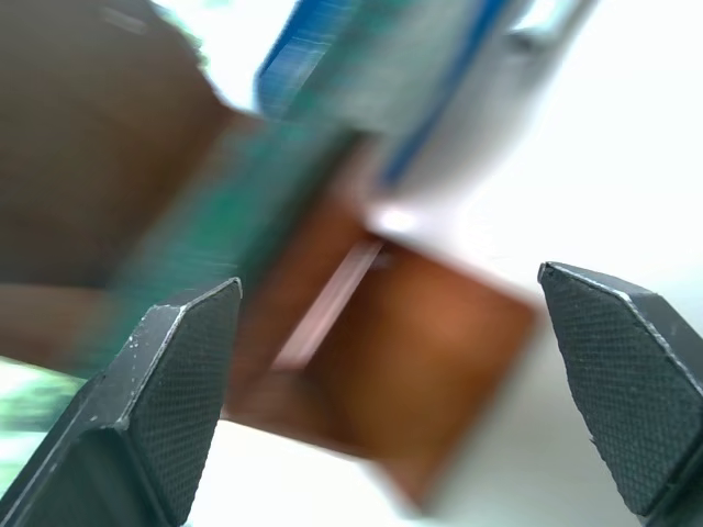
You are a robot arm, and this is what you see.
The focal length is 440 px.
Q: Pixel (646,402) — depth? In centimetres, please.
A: 6.8
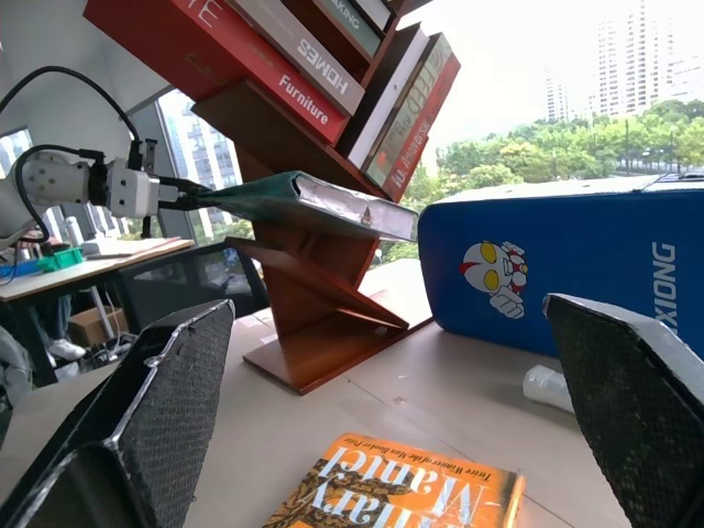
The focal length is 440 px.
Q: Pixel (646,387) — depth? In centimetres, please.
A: 6.6
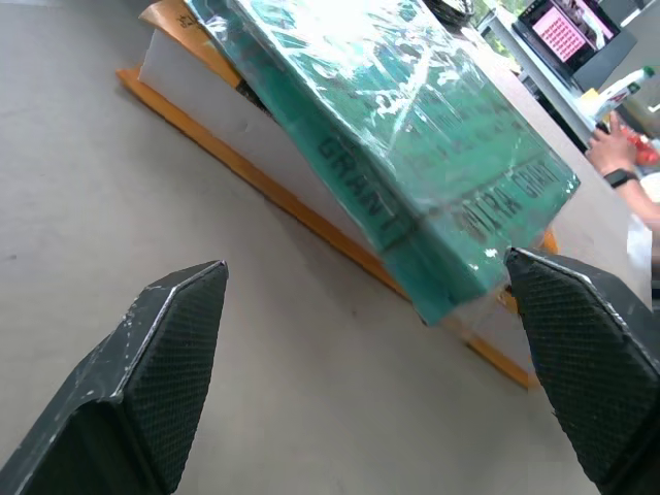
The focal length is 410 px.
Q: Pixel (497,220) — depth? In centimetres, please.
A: 15.0
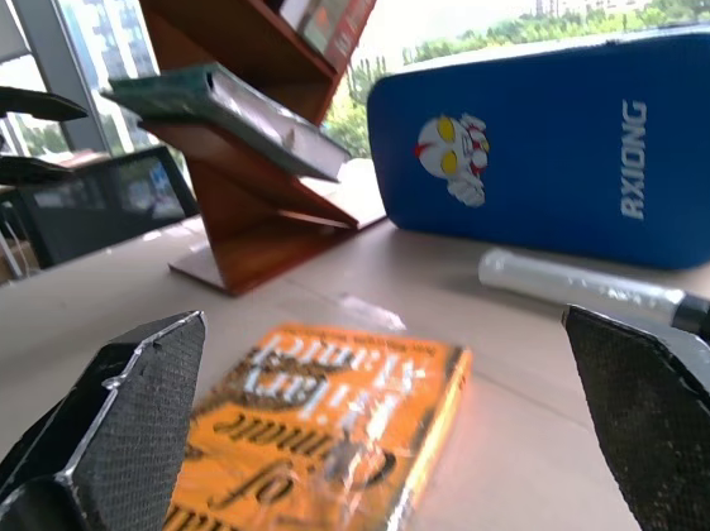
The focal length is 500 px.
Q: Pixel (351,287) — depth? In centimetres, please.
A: 46.7
